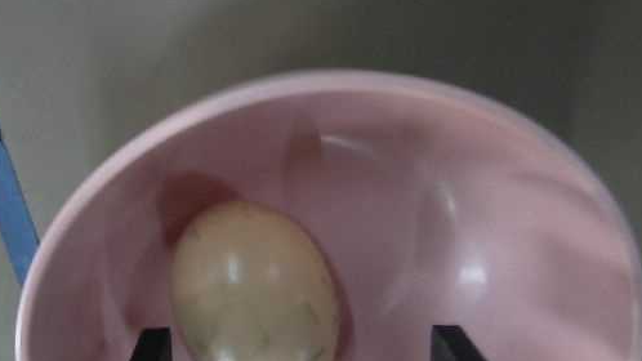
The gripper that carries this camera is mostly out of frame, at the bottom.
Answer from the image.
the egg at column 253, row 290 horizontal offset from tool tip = Left: 1.2 cm
